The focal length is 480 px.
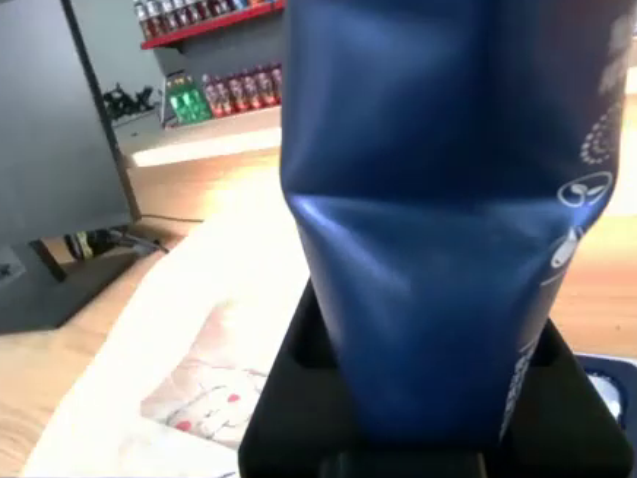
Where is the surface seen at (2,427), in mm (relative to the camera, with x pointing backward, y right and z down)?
(-502, -304, 184)

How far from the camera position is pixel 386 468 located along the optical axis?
62 millimetres

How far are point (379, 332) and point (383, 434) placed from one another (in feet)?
0.06

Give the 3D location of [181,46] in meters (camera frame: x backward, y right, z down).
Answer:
(-2.438, -0.656, -0.941)

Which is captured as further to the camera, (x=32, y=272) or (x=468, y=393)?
(x=32, y=272)

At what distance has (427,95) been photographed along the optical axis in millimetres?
44

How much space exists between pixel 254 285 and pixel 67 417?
0.20 meters

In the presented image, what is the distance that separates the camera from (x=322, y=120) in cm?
4.9

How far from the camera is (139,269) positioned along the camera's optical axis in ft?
2.51

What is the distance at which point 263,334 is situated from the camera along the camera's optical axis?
490mm

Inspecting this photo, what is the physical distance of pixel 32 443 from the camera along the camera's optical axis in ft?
1.52

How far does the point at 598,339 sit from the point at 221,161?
0.55 metres

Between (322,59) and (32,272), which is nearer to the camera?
(322,59)

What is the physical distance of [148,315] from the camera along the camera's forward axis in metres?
0.45

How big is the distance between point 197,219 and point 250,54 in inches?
65.82

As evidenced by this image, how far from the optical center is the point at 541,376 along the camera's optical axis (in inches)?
2.96

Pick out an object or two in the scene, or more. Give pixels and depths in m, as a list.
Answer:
- blue tube (450, 199): 0.048 m
- scanner (627, 391): 0.222 m

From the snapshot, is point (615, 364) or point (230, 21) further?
point (230, 21)
